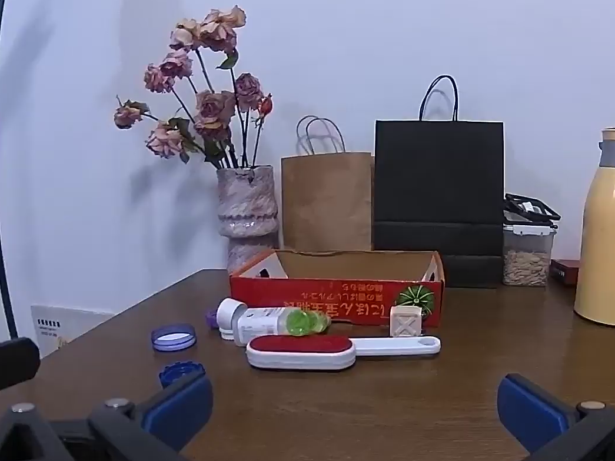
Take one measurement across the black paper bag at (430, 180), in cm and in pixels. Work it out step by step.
True size: about 25.3 cm
Opposite edges: (375, 179), (502, 182)
Apparent size = sqrt((502 - 375)^2 + (182 - 179)^2) = 127 px
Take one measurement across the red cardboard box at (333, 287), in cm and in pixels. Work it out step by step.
True size: about 33.2 cm
Opposite edges: (230, 286), (443, 289)
Apparent size = sqrt((443 - 230)^2 + (289 - 286)^2) = 213 px
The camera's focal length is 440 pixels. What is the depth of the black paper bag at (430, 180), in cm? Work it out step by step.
Depth = focal length * true size / apparent size = 440 * 25.3 / 127 = 87.7 cm
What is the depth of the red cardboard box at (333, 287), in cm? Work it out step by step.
Depth = focal length * true size / apparent size = 440 * 33.2 / 213 = 68.6 cm
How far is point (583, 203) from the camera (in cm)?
90.1
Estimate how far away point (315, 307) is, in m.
0.671
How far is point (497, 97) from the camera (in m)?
0.876
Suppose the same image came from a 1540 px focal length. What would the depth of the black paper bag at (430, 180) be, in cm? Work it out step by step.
Depth = focal length * true size / apparent size = 1540 * 25.3 / 127 = 306.8 cm
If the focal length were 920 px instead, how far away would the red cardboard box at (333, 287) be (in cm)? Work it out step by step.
Depth = focal length * true size / apparent size = 920 * 33.2 / 213 = 143.4 cm
